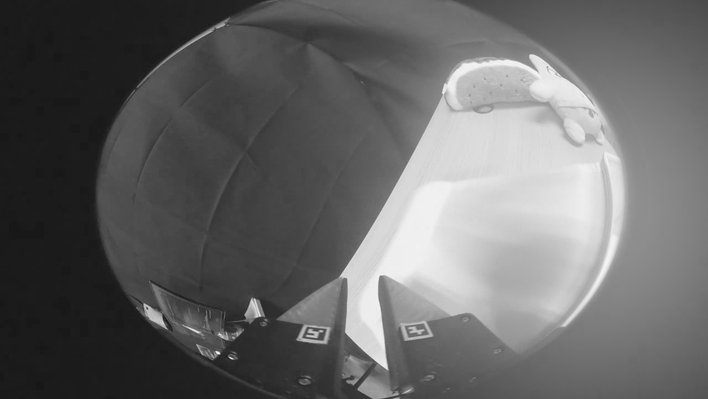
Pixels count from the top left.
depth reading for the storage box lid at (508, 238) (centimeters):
19.3
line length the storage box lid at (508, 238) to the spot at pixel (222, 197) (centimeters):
75.3
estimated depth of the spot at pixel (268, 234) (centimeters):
60.3
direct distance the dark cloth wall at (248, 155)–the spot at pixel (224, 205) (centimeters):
21.5
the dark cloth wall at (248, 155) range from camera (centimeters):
51.6
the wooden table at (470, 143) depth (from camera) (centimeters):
31.2
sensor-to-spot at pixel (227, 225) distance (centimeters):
51.6
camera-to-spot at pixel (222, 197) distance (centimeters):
49.2
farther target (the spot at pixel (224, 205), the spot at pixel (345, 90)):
spot at pixel (345, 90)
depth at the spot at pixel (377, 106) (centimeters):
70.8
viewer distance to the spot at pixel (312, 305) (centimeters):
9.5
